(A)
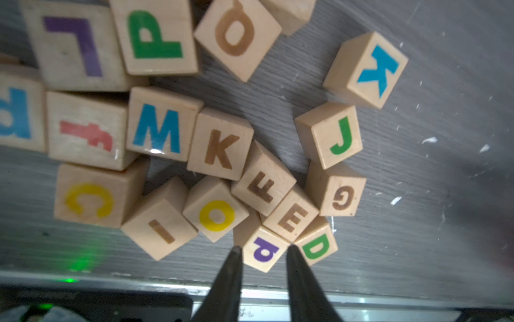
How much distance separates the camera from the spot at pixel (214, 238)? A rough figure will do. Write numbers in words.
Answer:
One hundred twelve millimetres
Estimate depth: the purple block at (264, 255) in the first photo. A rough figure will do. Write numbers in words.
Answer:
One hundred twenty-three millimetres
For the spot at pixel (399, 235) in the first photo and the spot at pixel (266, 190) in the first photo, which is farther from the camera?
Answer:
The spot at pixel (399, 235) in the first photo
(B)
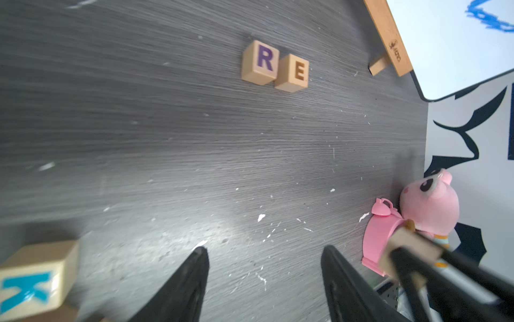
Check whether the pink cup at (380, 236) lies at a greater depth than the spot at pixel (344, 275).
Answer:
Yes
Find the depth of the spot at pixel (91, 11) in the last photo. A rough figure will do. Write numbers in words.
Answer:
One hundred thirty-six millimetres
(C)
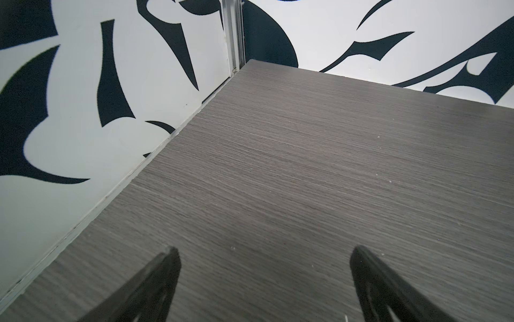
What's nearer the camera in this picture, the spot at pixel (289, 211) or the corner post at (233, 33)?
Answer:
The spot at pixel (289, 211)
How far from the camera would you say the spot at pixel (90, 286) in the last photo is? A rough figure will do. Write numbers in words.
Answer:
One hundred forty-three millimetres
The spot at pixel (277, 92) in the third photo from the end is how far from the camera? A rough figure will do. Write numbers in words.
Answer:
One hundred twenty millimetres
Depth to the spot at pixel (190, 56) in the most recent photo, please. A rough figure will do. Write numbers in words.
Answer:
Three hundred forty-four millimetres
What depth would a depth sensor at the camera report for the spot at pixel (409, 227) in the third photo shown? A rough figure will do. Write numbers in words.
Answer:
One hundred seventy-five millimetres
